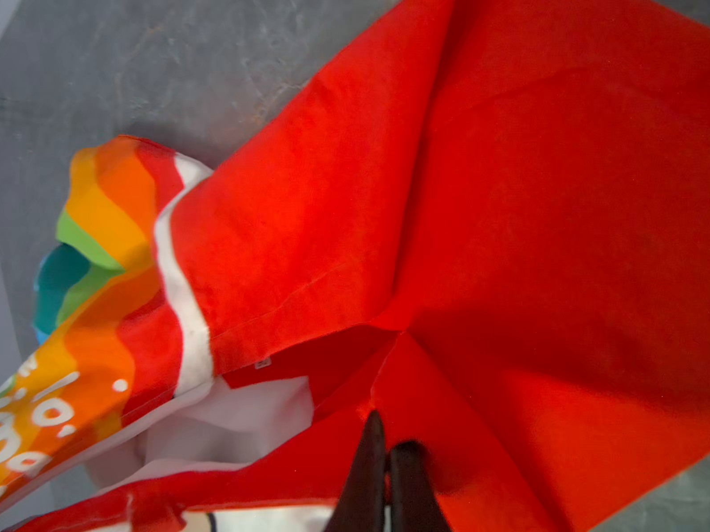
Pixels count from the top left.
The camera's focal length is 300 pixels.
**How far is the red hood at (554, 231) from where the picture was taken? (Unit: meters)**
About 0.097 m from the camera.

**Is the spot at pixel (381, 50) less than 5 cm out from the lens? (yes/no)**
No

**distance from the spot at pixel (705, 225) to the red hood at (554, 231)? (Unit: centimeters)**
Close to 4.0 cm.

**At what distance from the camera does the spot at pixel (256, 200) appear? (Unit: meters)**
That's 0.141 m.

